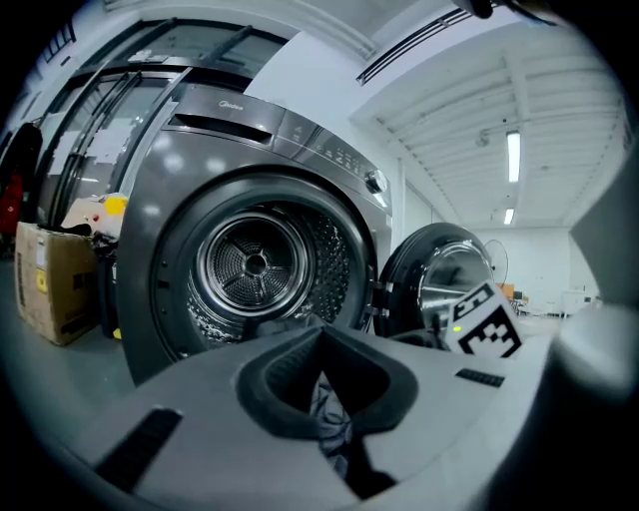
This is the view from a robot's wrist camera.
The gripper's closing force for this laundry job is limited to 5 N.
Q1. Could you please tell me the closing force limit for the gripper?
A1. 5 N

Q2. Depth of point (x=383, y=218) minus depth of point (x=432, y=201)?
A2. Roughly -2546 mm.

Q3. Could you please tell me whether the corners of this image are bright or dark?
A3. The corners of the image are dark.

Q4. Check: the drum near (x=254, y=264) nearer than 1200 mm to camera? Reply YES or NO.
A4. YES.

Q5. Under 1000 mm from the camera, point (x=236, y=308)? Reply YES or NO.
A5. YES.

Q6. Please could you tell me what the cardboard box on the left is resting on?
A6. The floor

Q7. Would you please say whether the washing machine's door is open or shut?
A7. The washing machine's door is open.

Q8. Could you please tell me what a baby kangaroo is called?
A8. A joey

